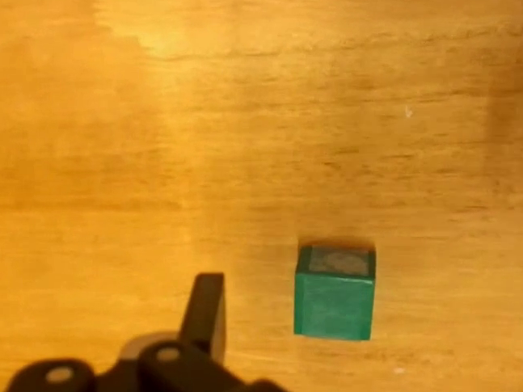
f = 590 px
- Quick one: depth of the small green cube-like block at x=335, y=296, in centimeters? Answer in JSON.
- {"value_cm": 24.8}
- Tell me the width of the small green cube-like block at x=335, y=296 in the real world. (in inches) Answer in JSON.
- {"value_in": 1.3}
